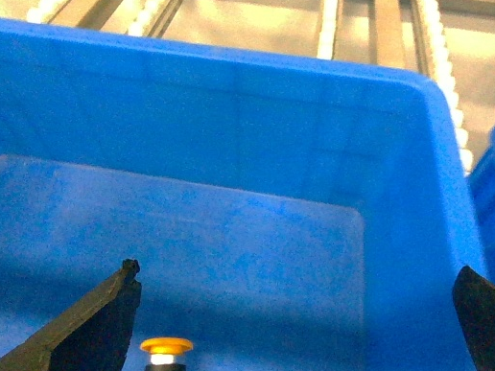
Operator: How far left/right must the TCP travel to sit in line with the glossy yellow-capped button?
Robot: Left: 84 mm.
Operator: my fingertips and the blue box at pixel (284, 194): how far apart?
Robot: Approx. 295 mm.
Operator: How far ahead of your fingertips is the glossy yellow-capped button, counting only the way the gripper faces?
Robot: Approx. 107 mm.
Operator: how much up/down does the arm need to go, in the gripper's own frame, to face the glossy yellow-capped button straight on
Robot: Down: 167 mm.
